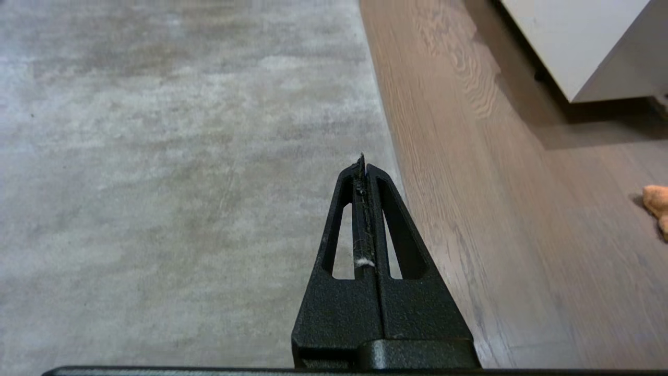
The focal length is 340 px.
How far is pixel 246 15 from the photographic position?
1.299 meters

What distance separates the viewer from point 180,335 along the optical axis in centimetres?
69.9

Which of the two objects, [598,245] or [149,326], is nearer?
[149,326]

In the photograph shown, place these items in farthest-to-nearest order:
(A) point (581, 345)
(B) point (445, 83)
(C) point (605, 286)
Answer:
1. (B) point (445, 83)
2. (C) point (605, 286)
3. (A) point (581, 345)

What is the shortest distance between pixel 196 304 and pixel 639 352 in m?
0.913

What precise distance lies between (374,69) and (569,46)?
0.547 meters

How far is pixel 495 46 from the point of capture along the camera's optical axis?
3.948 ft

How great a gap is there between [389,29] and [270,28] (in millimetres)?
443

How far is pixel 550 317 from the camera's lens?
71.3cm

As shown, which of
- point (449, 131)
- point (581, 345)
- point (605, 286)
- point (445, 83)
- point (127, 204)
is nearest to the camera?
point (581, 345)

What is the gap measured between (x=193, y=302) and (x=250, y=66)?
78.3 centimetres

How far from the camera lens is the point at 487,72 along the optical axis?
112.9cm

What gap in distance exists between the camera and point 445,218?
33.14 inches

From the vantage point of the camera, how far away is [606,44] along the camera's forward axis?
2.522 ft

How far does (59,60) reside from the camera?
3.802ft

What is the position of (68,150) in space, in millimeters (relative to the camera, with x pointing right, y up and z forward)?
(-758, 130, 955)

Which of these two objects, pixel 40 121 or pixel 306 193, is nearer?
pixel 306 193

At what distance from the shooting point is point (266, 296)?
0.736 metres

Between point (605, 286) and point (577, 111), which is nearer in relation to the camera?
point (605, 286)

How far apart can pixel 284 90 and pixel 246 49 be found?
0.260 m

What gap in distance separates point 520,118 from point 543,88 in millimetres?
177

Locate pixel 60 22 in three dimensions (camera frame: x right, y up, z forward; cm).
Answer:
(-104.0, 66.0, 127.5)

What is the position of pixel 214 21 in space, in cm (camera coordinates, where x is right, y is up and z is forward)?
(-45.6, 66.3, 127.8)
